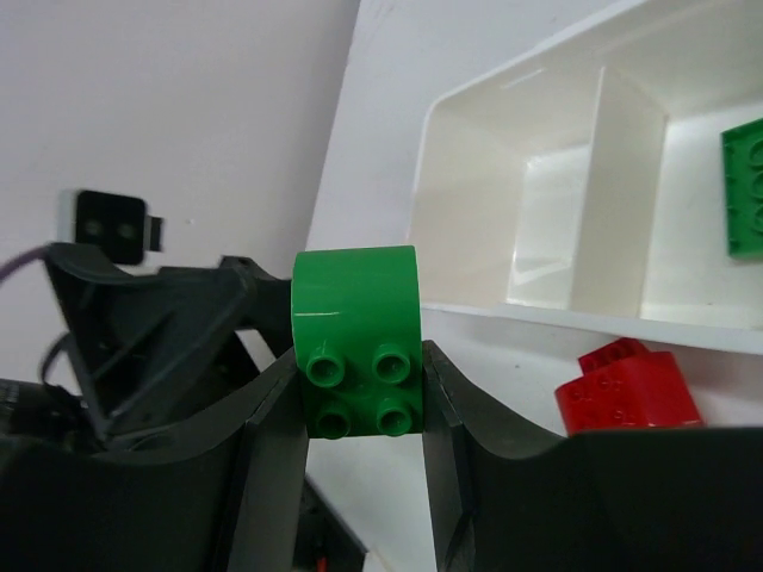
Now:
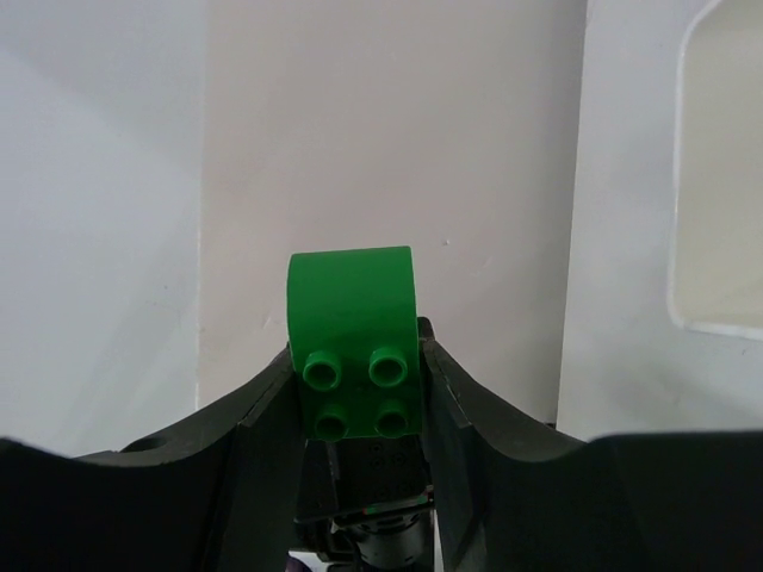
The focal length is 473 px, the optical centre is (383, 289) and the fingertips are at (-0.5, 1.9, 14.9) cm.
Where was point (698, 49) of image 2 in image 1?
[437, 119]
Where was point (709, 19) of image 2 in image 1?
[449, 101]
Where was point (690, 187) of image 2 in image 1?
[423, 207]
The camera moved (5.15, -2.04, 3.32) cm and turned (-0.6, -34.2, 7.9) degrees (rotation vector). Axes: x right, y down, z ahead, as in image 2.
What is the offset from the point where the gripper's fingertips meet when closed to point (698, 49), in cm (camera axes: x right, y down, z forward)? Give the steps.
Same point in image 1: (437, 119)
Lens distortion: small
Without the rotation = (437, 119) rotated by (0.6, 34.2, -7.9) degrees = (753, 32)
Parallax in x = 753 - 698 = 55 px
Pixels from centre = 753 - 383 = 370 px
Depth = (focal length · move right - pixels from centre · move ahead) / parallax = (473 · 5.15 - 370 · 3.32) / 55 = (2435.95 - 1228.4) / 55 = 1207.55 / 55 = 22.0 cm
Right of the camera ≈ 14.8 cm
Down from the camera ≈ -11.4 cm
From the fingertips = (right, down, depth) - fingertips = (14.8, -11.4, 22.0) - (-0.5, 1.9, 14.9) = (15.3, -13.3, 7.1) cm
If I closed now, would that point be between the fingertips? no
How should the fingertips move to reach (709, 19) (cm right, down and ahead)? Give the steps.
Same point in image 1: (449, 101)
Lens distortion: too large to triangulate
Depth by eye ≈ 20.4 cm
Right of the camera ≈ 14.3 cm
Down from the camera ≈ -11.8 cm
From the fingertips = (right, down, depth) - fingertips = (14.3, -11.8, 20.4) - (-0.5, 1.9, 14.9) = (14.8, -13.7, 5.5) cm
If I closed now, would that point be between the fingertips? no
